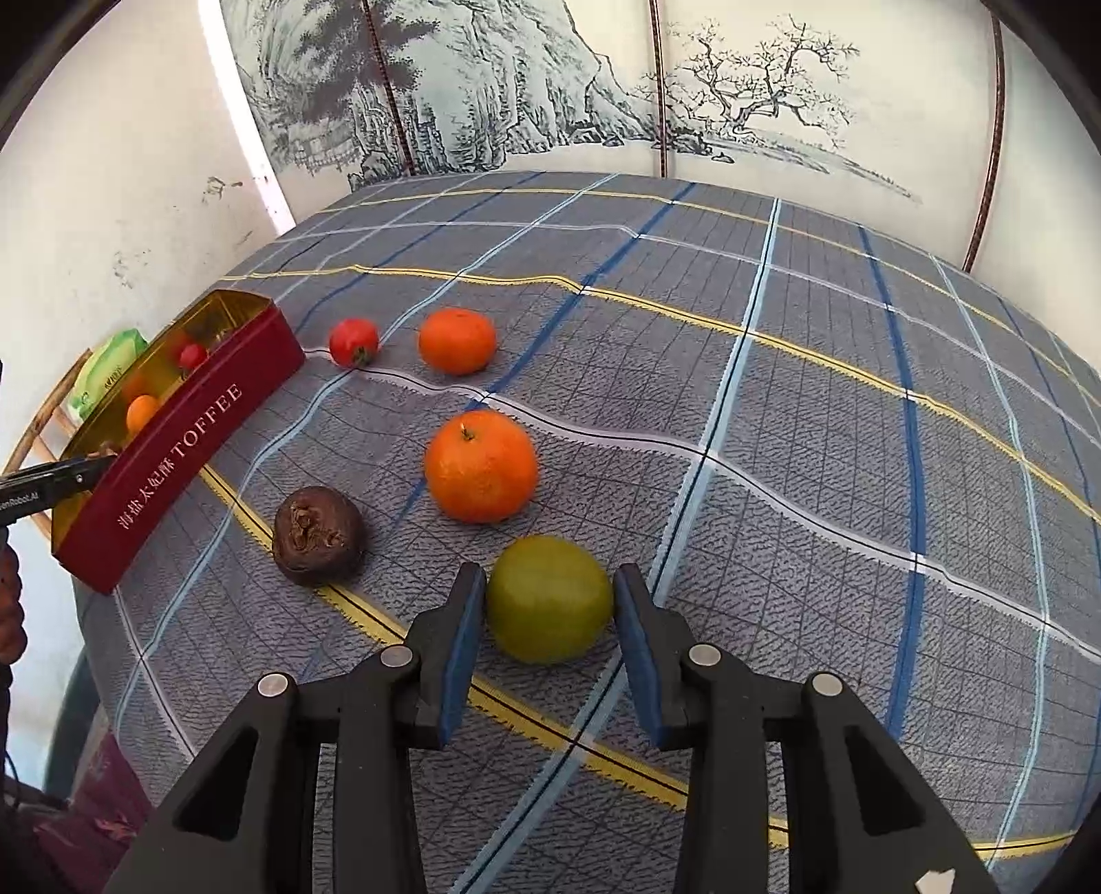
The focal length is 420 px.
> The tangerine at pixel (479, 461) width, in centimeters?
4.0 centimeters
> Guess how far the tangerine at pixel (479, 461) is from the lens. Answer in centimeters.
The camera is 13.9 centimeters from the tangerine at pixel (479, 461).
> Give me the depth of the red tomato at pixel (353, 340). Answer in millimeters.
Roughly 219 millimeters from the viewpoint.
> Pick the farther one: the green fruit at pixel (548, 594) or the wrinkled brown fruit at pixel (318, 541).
The wrinkled brown fruit is farther.
